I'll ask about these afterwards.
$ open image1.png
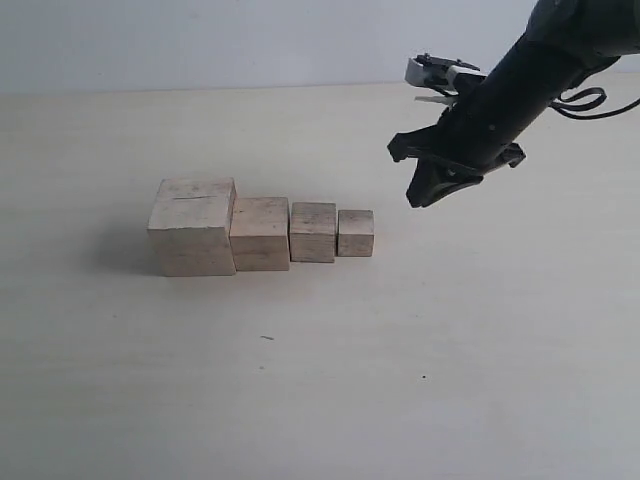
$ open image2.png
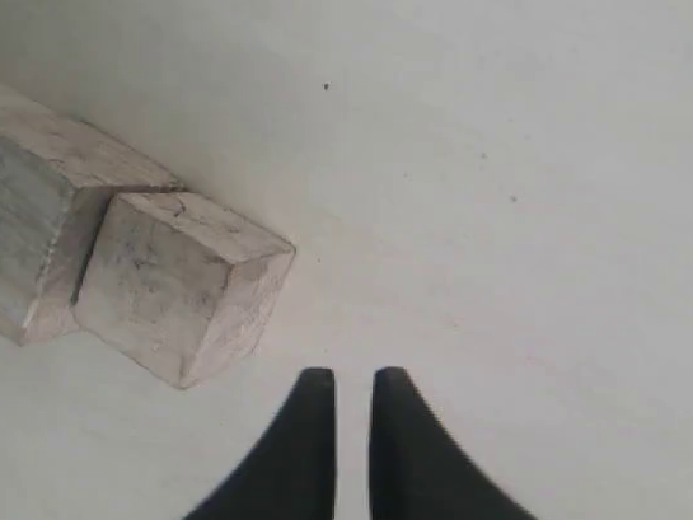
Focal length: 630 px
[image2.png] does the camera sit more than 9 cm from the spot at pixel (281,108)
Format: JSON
{"value": true}
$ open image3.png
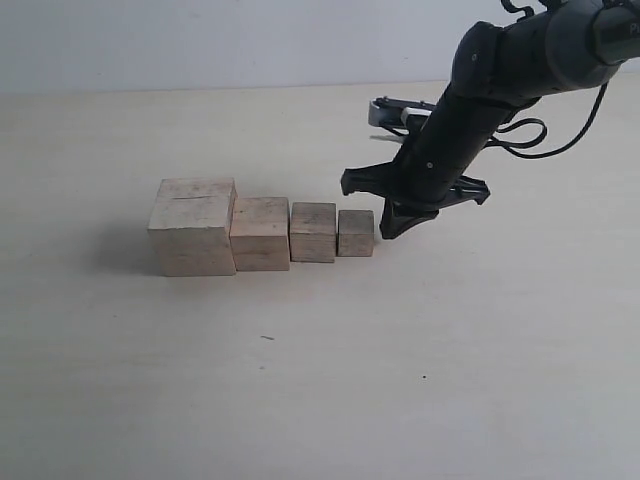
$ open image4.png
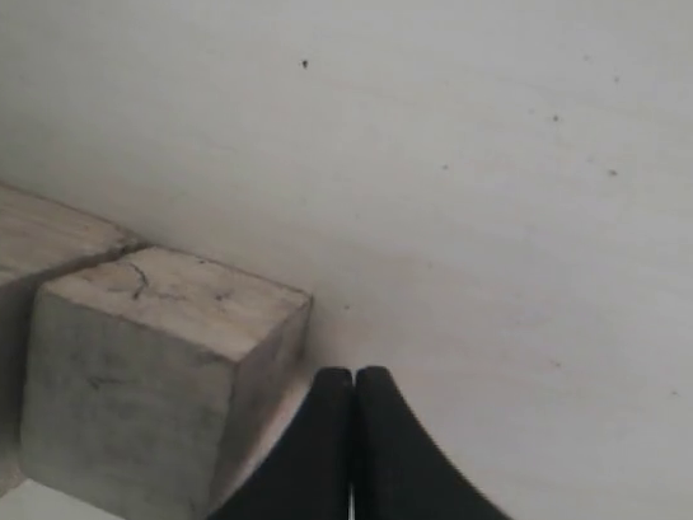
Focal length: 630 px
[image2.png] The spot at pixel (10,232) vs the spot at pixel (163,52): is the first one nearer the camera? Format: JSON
{"value": true}
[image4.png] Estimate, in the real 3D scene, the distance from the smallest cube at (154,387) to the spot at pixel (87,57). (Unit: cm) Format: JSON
{"value_cm": 8.3}
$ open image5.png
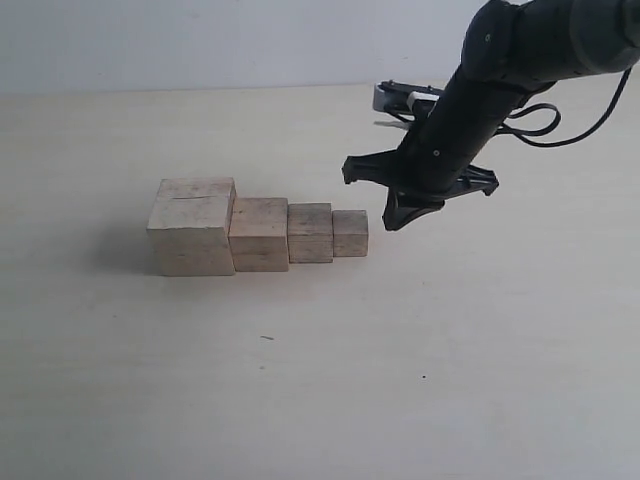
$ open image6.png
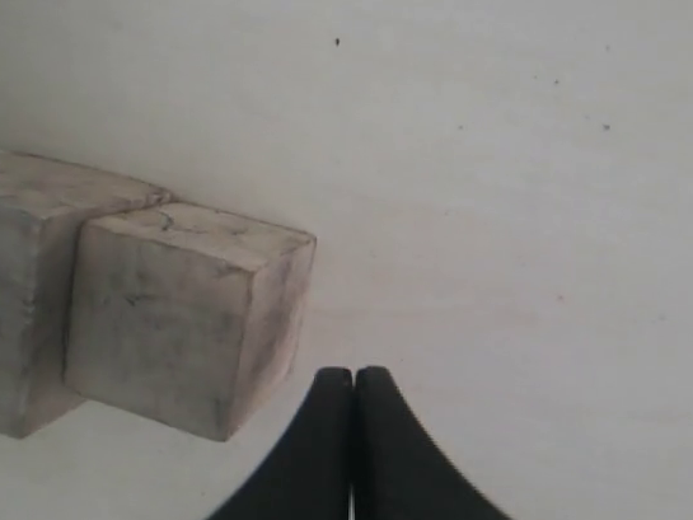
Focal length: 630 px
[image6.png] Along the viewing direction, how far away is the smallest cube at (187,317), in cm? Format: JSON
{"value_cm": 12.6}
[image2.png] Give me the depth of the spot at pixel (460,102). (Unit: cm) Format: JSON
{"value_cm": 17.3}
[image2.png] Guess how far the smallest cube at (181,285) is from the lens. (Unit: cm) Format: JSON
{"value_cm": 16.3}
